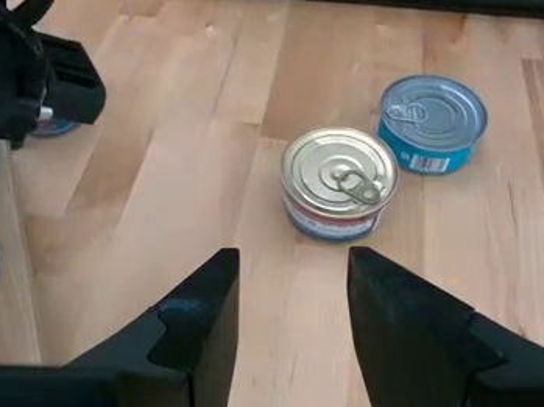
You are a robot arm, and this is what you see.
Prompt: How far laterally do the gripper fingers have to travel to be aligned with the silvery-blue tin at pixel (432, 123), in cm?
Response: 13.7 centimetres to the right

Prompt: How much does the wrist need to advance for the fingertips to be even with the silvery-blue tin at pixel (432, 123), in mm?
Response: about 301 millimetres

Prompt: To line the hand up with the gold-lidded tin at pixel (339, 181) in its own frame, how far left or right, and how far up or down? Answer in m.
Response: 0.055 metres to the right, 0.066 metres down

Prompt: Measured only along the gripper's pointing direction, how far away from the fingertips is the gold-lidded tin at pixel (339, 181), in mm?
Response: about 248 millimetres

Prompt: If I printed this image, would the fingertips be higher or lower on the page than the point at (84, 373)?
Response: higher

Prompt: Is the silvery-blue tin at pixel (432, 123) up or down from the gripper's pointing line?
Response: down

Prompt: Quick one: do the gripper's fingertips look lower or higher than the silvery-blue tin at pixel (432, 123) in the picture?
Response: lower

